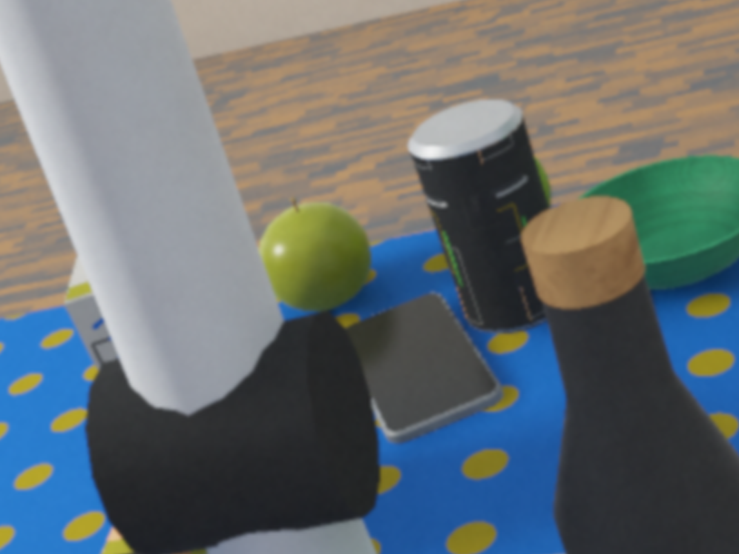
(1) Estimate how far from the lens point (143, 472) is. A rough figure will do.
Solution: That's 40 cm.
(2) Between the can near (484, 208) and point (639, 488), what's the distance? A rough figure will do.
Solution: Looks like 39 cm.
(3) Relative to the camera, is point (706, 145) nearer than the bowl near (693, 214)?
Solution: no
